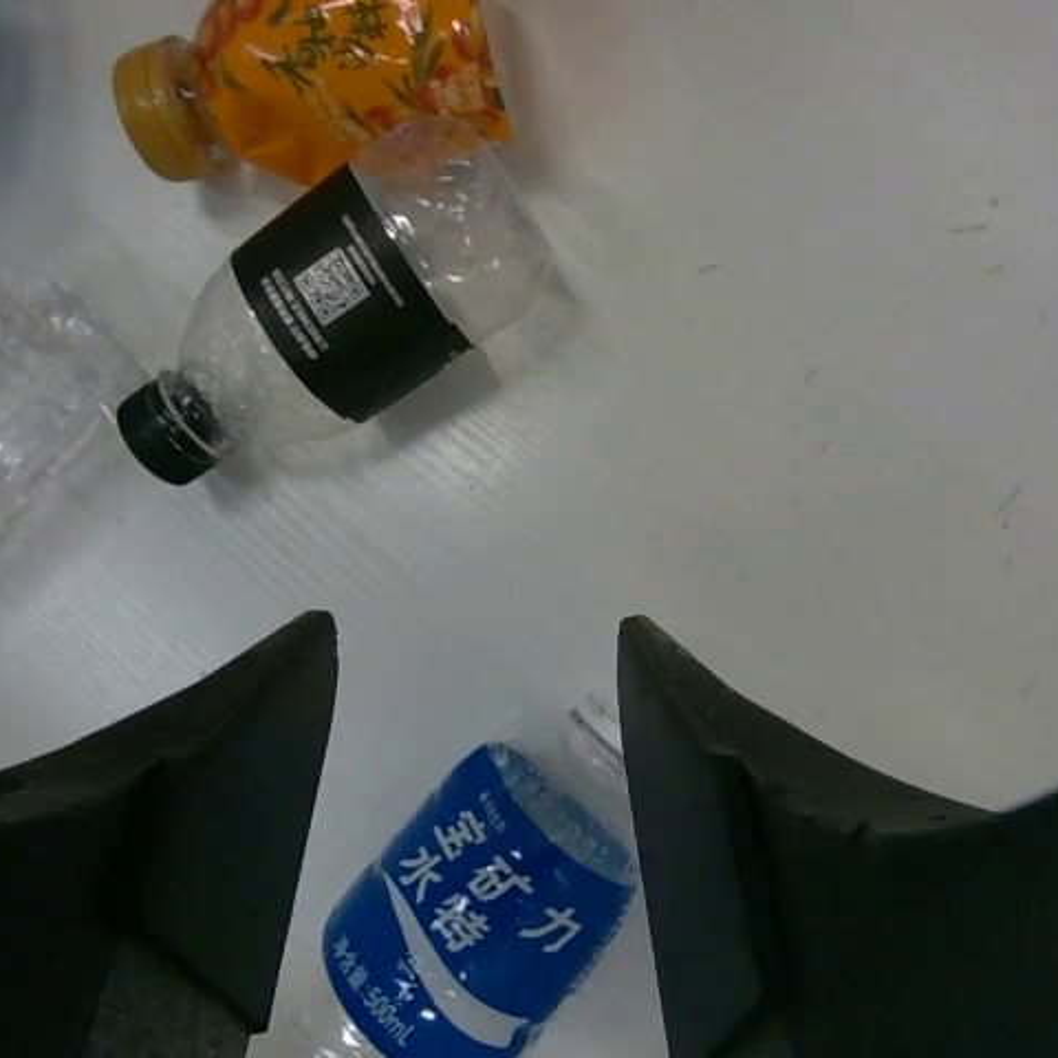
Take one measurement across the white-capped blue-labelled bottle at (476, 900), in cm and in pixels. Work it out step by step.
Physical size ~ 5.8 cm
Endpoints: (398, 834), (578, 986)
Size in pixels = sqrt((578 - 398)**2 + (986 - 834)**2) = 236 px
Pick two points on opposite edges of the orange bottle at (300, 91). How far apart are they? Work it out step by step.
Physical size ~ 11.7 cm
Endpoints: (115, 91), (501, 91)
Size in pixels = 501 - 115 = 386 px
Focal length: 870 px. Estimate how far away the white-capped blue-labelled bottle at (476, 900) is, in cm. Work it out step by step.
Distance from the camera = focal length * physical size / size in pixels = 870 * 5.8 / 236 = 21.4 cm
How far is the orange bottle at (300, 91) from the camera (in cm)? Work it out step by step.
Distance from the camera = focal length * physical size / size in pixels = 870 * 11.7 / 386 = 26.4 cm
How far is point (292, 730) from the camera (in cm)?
12.1
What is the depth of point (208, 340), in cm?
23.8
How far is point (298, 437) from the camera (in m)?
0.258
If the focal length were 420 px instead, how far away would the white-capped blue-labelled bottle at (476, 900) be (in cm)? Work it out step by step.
Distance from the camera = focal length * physical size / size in pixels = 420 * 5.8 / 236 = 10.3 cm
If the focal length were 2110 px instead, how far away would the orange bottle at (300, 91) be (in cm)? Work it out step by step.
Distance from the camera = focal length * physical size / size in pixels = 2110 * 11.7 / 386 = 64.0 cm
